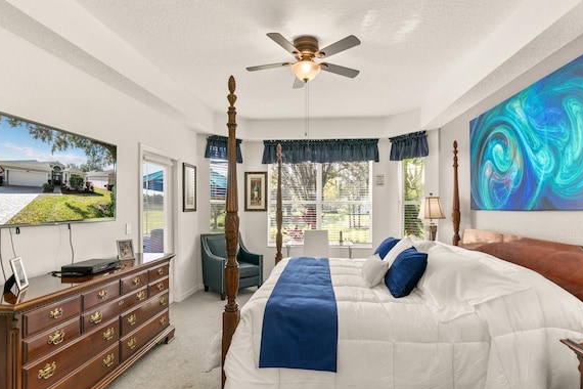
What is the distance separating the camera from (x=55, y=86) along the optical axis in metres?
2.51

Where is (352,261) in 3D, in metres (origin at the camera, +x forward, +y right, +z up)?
(3.32, 0.64, -0.70)

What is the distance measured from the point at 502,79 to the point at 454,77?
64cm

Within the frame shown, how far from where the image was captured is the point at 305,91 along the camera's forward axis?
4.04m

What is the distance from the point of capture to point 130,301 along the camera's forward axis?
2625 mm

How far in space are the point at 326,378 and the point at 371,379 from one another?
0.78ft

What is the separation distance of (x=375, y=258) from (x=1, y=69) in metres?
2.98

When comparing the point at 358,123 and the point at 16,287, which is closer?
the point at 16,287

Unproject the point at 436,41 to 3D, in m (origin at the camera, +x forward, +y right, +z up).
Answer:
(2.73, 1.24, 1.30)

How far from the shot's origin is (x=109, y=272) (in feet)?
7.89

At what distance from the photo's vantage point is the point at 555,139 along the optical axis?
2.16 meters

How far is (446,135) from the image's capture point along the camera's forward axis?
430cm

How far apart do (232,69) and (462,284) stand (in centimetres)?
285

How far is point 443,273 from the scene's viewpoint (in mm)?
2073

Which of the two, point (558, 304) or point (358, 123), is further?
point (358, 123)

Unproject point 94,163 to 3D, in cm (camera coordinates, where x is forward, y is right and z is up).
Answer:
(283, -171, 27)

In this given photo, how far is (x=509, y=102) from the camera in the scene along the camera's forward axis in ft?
8.86

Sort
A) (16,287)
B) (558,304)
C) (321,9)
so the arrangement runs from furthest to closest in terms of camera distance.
(321,9) → (16,287) → (558,304)

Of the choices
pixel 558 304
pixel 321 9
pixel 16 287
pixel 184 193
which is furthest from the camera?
pixel 184 193

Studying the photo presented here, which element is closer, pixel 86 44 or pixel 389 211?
pixel 86 44

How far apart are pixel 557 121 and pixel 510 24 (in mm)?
809

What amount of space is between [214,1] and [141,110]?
1.85 m

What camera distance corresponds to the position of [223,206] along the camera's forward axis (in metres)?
5.43
